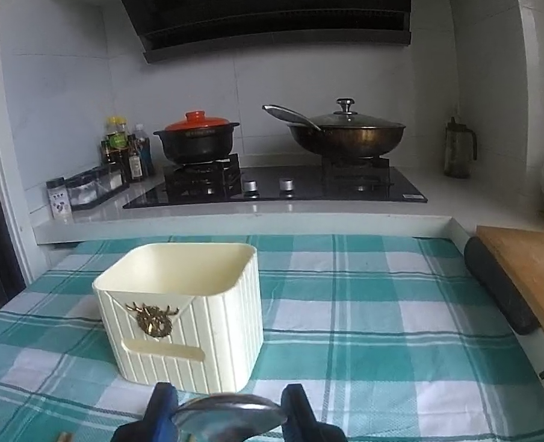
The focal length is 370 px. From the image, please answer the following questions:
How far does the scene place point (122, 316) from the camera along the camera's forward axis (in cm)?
34.8

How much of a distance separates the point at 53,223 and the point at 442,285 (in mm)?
932

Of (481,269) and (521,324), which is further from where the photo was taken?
(481,269)

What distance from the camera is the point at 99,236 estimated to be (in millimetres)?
847

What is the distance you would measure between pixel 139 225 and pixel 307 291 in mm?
455

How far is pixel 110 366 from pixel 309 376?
251mm

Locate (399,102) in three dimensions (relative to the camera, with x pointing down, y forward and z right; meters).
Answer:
(-0.427, 1.203, 0.447)

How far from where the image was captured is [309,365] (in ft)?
1.32

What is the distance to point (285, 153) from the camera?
131.7 cm

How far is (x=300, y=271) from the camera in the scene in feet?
2.08

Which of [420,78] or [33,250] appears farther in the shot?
[420,78]

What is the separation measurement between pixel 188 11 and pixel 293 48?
37.5 centimetres

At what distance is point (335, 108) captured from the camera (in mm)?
1247

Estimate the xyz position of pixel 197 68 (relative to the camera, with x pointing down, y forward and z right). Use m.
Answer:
(-0.567, 1.260, -0.252)

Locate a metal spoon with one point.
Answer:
(227, 417)

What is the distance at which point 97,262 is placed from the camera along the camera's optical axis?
74.1cm

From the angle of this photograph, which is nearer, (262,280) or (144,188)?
(262,280)

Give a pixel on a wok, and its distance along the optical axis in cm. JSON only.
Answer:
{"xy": [345, 133], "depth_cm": 87.8}

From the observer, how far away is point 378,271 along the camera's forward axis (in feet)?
2.03

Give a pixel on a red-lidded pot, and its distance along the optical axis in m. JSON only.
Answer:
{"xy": [197, 136], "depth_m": 0.995}
